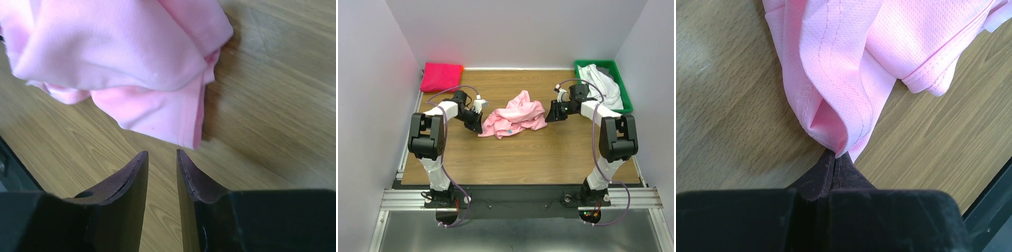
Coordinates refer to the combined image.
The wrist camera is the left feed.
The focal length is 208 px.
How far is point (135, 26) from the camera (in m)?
0.097
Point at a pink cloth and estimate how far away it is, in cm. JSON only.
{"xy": [116, 52], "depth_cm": 10.7}
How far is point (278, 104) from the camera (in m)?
0.151
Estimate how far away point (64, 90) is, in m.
0.230
